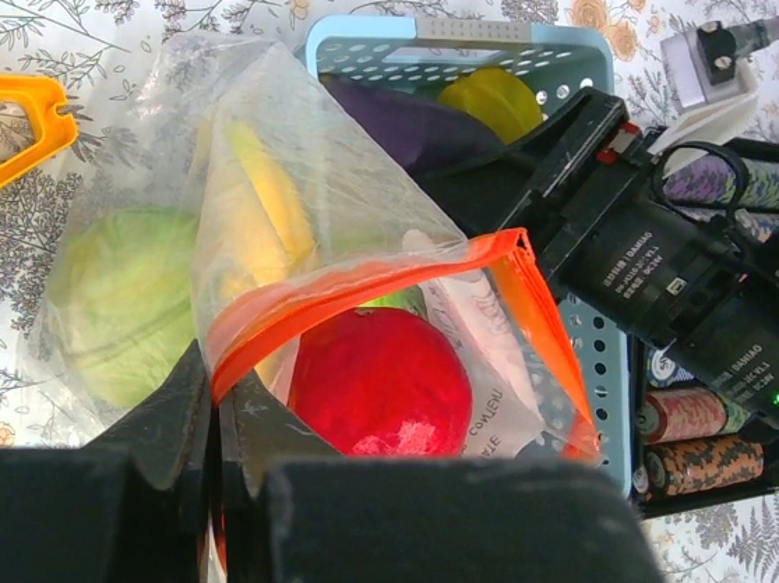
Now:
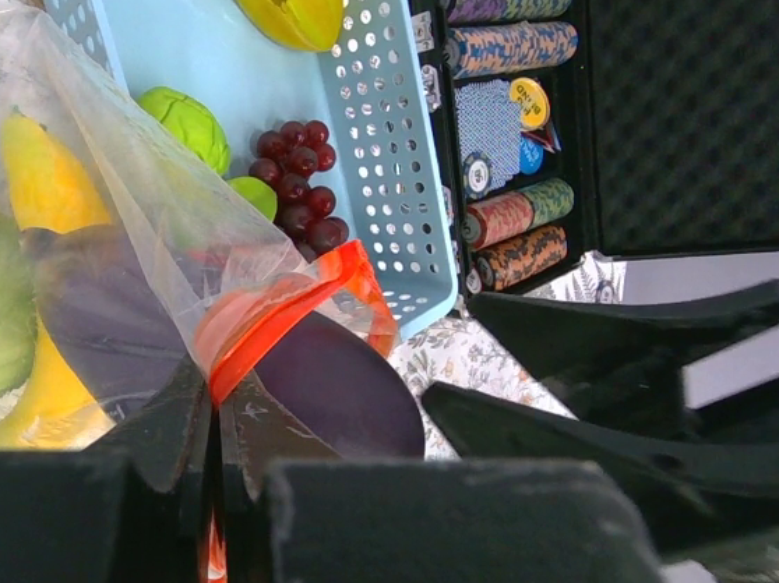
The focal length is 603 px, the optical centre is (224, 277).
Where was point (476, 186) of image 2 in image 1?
[660, 373]
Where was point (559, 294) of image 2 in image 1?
[742, 517]
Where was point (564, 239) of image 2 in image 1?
[761, 455]
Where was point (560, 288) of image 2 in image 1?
[745, 509]
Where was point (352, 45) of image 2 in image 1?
hidden
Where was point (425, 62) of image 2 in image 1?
hidden
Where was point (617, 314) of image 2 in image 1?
out of view
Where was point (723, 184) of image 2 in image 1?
out of view
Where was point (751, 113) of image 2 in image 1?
out of view
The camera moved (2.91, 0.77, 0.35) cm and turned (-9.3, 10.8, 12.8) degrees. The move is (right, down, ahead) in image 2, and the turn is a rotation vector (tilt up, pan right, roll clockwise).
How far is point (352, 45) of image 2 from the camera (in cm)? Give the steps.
Match in image 1: hidden, so can't triangulate
Depth by eye ≈ 41.8 cm
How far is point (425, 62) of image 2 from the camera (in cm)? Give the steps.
Match in image 1: hidden, so can't triangulate
Depth by eye ≈ 47.2 cm
